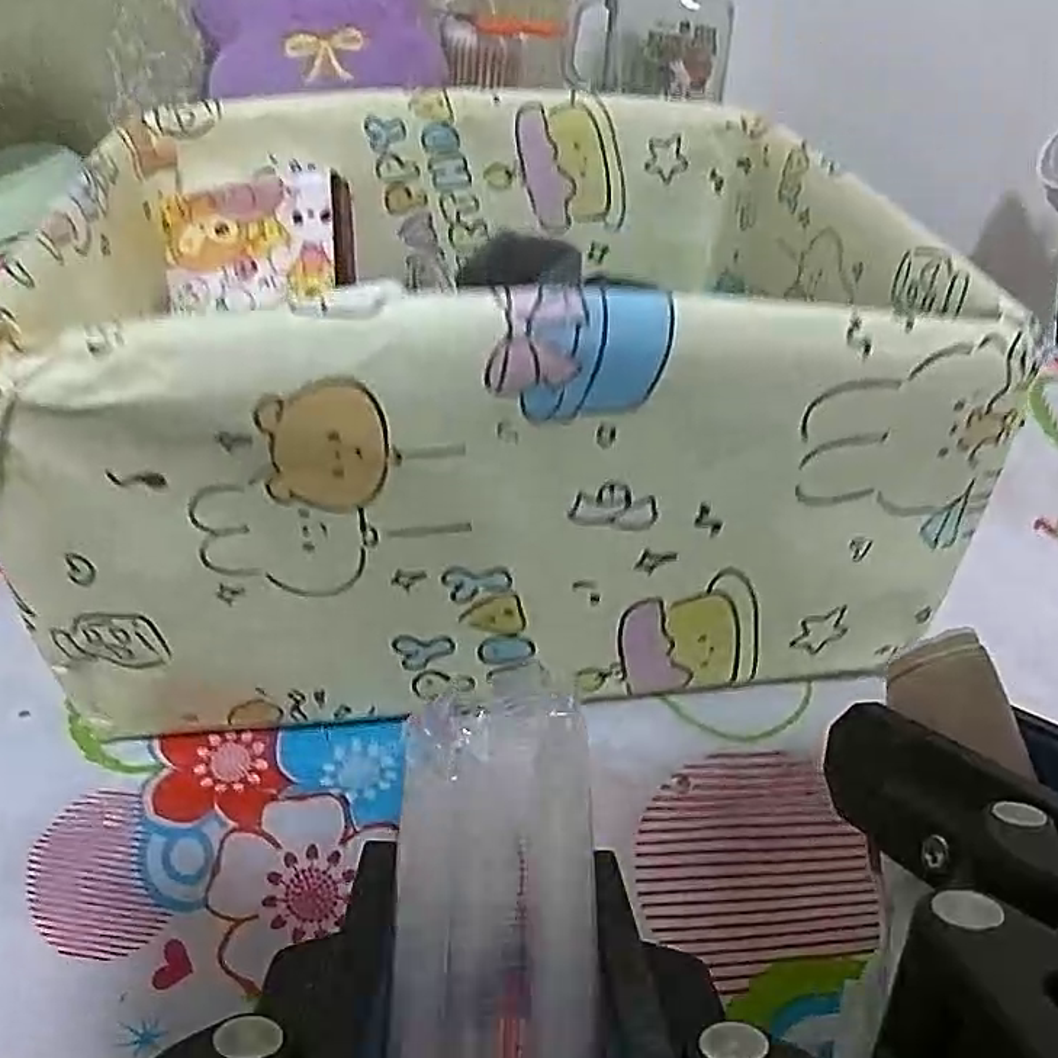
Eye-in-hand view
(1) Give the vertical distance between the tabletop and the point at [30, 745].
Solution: Approx. 0.0 in.
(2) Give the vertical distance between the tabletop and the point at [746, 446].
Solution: Approx. 2.9 in.
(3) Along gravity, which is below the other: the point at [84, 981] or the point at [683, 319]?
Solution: The point at [84, 981].
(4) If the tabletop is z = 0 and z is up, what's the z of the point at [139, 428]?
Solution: Approx. 3.4 in.
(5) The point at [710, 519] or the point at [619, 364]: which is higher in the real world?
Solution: The point at [619, 364].
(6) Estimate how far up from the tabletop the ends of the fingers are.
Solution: Approx. 1.5 in.
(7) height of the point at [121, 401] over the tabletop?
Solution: Approx. 3.6 in.
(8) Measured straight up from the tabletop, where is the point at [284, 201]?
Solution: Approx. 3.0 in.
